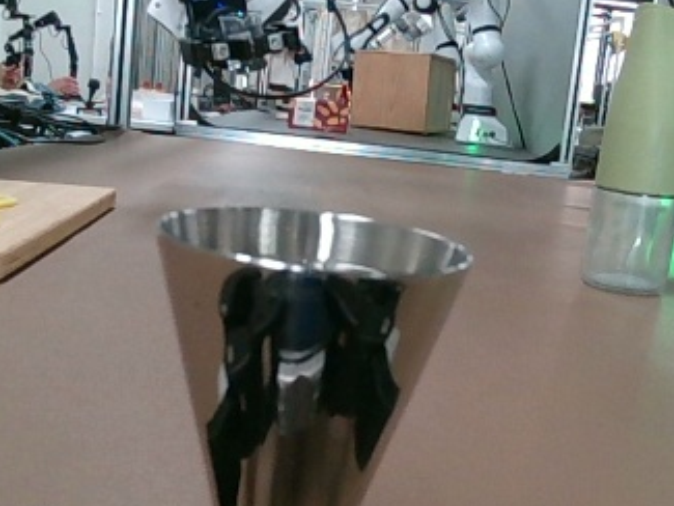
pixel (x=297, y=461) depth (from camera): 113 mm
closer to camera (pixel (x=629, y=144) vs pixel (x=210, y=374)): pixel (x=210, y=374)
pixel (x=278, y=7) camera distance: 1033 mm
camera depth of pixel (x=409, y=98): 3386 mm
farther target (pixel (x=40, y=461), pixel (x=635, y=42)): pixel (x=635, y=42)
